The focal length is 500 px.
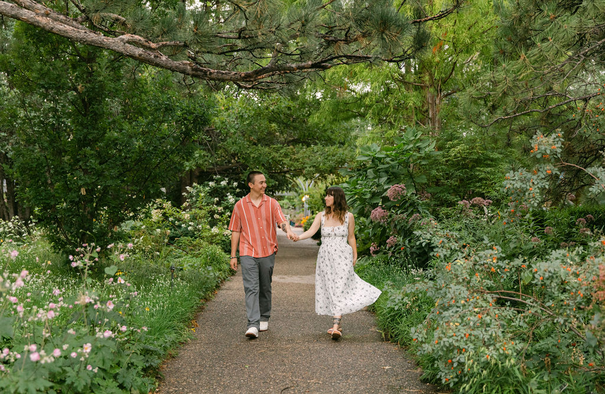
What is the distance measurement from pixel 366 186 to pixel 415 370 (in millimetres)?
5300

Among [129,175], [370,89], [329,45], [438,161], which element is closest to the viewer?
[329,45]

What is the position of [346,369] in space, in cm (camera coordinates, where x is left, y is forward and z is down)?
(-38, 433, 148)

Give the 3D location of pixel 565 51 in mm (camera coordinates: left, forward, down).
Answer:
(-3038, 5824, -1682)

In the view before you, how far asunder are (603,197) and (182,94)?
6.07m

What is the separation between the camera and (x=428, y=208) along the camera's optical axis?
8266 mm

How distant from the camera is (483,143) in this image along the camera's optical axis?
954 centimetres

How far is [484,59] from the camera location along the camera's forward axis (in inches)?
470

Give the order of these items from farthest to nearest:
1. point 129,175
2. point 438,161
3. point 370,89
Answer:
point 370,89
point 438,161
point 129,175

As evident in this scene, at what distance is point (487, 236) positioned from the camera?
222 inches

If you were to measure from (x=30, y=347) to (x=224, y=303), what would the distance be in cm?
452

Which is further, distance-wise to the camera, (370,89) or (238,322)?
(370,89)

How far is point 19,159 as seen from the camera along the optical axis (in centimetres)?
649

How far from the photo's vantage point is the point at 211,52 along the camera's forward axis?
5.58m

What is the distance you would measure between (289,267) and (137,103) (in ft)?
17.4

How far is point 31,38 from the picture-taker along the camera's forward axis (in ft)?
22.3

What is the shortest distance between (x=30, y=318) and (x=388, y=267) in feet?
18.2

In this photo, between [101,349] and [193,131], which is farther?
[193,131]

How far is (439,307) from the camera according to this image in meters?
3.98

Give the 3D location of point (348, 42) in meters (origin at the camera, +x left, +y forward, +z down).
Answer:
(-0.46, 5.07, -1.55)

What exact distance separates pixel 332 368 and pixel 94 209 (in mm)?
4304

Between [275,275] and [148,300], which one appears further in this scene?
[275,275]

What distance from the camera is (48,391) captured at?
2.95m
